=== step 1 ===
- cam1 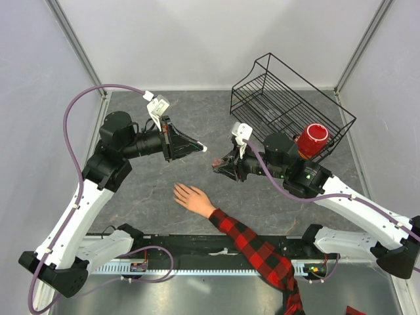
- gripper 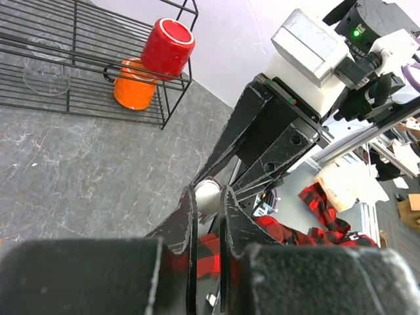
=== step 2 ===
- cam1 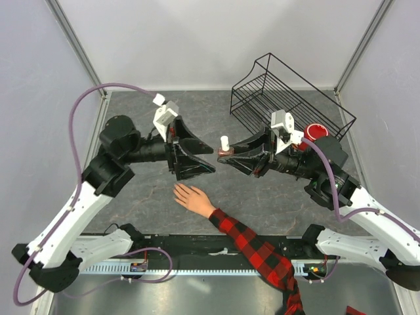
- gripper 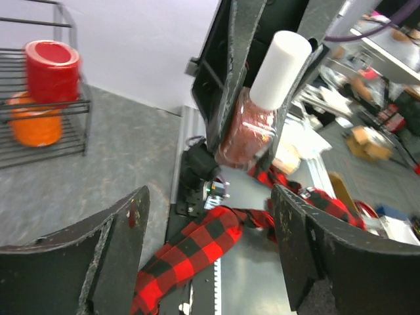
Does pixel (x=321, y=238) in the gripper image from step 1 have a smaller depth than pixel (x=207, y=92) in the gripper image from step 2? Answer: no
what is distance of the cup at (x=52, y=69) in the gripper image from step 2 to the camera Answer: 417 mm
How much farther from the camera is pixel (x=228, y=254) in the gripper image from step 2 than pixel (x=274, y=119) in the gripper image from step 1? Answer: 386 mm
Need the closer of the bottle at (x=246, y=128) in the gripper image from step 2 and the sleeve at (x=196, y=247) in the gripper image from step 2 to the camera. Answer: the bottle
